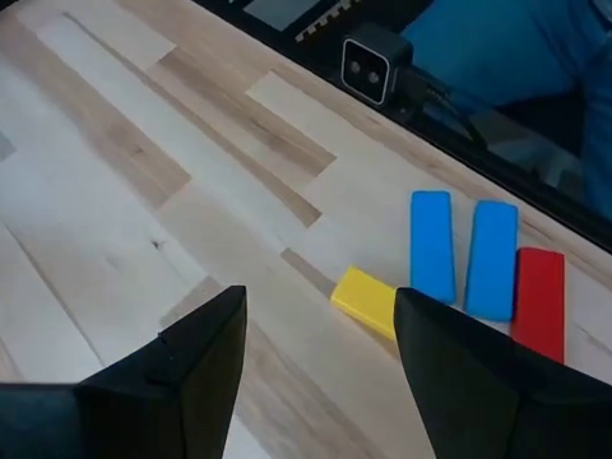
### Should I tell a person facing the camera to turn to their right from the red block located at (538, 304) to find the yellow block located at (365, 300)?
Yes

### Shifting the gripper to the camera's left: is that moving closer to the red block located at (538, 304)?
No

